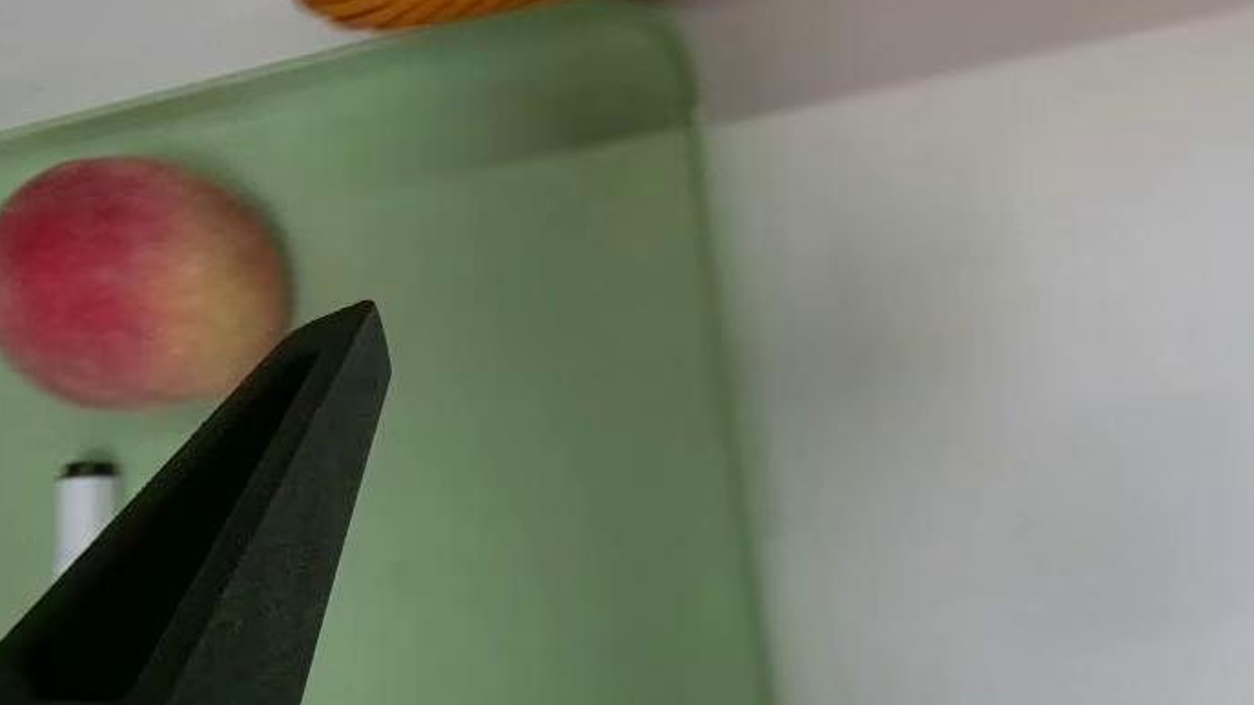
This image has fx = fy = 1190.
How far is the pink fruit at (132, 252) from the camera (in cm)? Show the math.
True size ≈ 6.6 cm
Edges: (132, 157), (132, 407)
Size in the image = 407 − 157 = 250 px
Distance = focal length × true size / size in the image = 1190 × 6.6 / 250 = 31.4 cm
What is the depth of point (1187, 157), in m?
0.304
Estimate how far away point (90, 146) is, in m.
0.377
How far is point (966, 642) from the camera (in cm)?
30.5
